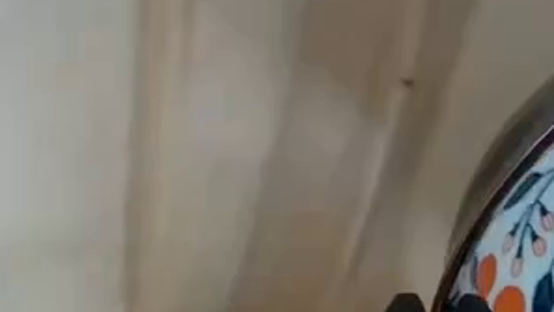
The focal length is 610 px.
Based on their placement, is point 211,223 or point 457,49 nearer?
point 457,49

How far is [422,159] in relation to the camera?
5.69 inches

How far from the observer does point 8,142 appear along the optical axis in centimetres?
15.0

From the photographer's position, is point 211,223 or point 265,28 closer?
point 265,28

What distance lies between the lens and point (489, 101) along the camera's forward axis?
5.39 inches

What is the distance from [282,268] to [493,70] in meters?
0.074

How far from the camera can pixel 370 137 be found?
143mm

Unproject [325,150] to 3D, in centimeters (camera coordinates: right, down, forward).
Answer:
(1.2, -0.1, 14.5)

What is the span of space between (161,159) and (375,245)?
0.057 meters

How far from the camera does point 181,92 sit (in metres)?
0.142

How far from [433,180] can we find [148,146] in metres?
0.068

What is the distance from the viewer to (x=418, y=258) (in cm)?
15.7

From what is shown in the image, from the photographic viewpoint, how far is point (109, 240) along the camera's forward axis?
0.525 ft

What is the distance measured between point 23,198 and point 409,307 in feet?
0.336

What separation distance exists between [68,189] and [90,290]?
30 millimetres

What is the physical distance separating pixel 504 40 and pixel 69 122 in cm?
9.9

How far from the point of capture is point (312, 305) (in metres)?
0.166

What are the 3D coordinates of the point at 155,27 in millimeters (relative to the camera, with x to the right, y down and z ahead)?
(-24, -26, 136)

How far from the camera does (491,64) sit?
13.3 centimetres

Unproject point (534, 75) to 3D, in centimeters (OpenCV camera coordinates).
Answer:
(5.9, -1.9, 13.4)
